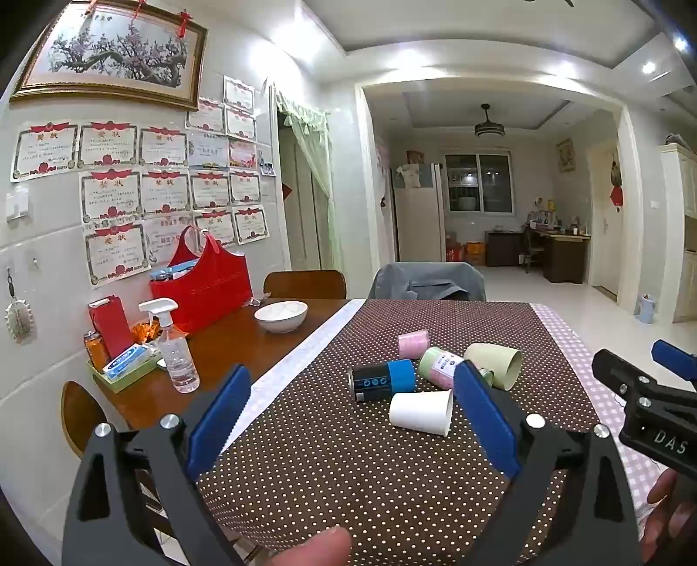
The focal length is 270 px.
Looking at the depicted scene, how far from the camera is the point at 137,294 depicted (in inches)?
29.80

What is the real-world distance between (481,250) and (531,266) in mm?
976

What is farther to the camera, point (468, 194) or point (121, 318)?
point (468, 194)

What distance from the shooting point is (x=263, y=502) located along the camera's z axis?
9.66 inches

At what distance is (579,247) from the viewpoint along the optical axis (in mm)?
2750

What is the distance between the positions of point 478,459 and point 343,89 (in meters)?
2.945

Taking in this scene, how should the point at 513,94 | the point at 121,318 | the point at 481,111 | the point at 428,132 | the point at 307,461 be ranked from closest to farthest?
the point at 307,461
the point at 121,318
the point at 513,94
the point at 481,111
the point at 428,132

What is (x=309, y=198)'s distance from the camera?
2.447 m

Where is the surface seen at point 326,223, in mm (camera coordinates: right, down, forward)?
(-226, -650, 2507)

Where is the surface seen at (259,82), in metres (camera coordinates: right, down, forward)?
(-0.596, -1.376, 1.298)

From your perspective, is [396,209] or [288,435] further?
[396,209]

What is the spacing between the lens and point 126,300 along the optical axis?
2.326ft

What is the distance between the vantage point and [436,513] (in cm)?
21.8

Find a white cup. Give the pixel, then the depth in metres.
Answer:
[421,412], 0.340 metres

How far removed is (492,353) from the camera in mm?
423

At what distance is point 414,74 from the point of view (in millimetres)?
1892

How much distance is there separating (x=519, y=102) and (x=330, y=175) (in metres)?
2.926

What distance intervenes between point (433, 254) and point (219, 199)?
328.3 centimetres
